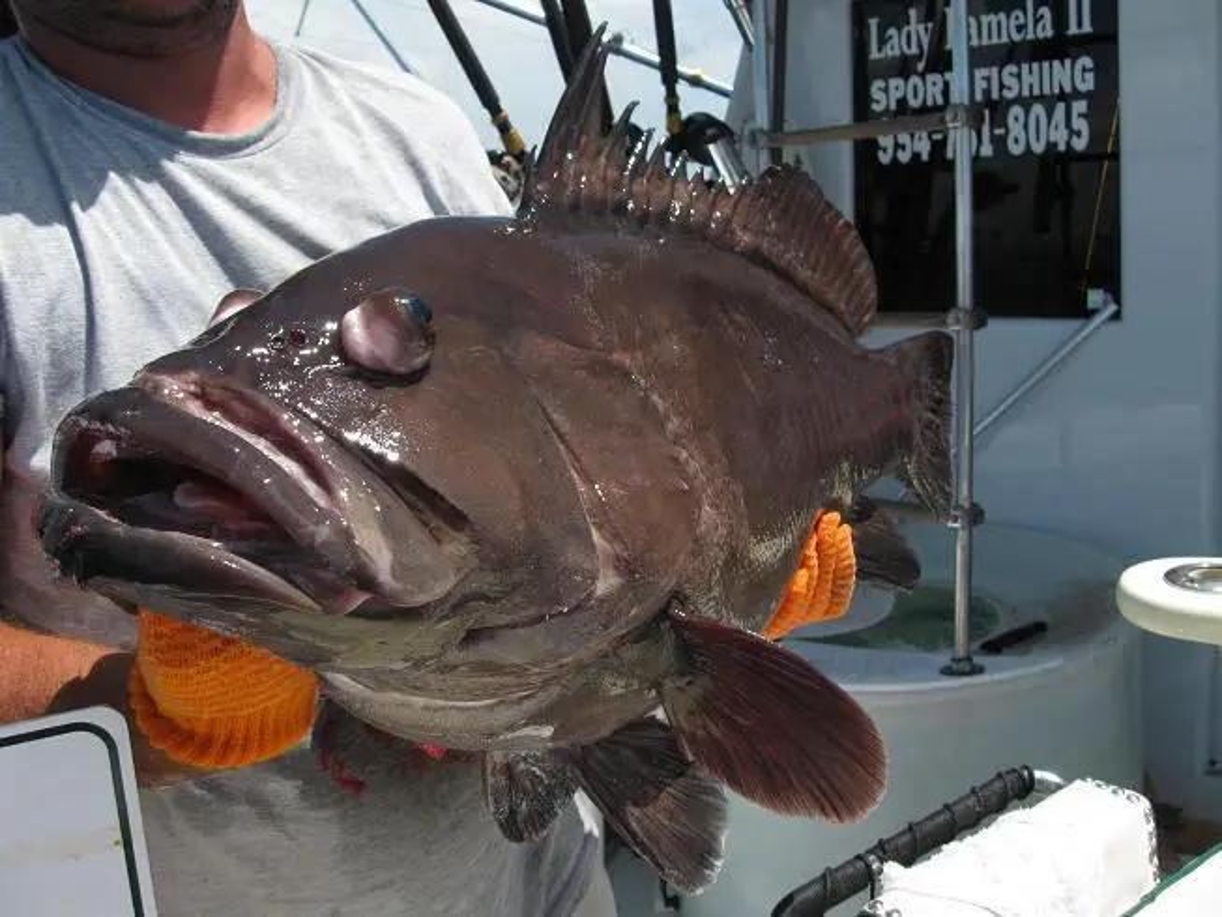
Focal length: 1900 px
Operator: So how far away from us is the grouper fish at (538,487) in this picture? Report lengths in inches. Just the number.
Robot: 40.8
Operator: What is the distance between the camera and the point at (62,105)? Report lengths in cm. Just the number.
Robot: 127.8
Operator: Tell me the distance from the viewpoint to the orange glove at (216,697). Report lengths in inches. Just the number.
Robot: 45.3
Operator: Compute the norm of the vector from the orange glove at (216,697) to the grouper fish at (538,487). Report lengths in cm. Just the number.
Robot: 26.4
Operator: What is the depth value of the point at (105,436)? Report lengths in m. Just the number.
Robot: 0.939
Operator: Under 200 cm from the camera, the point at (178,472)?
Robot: Yes.
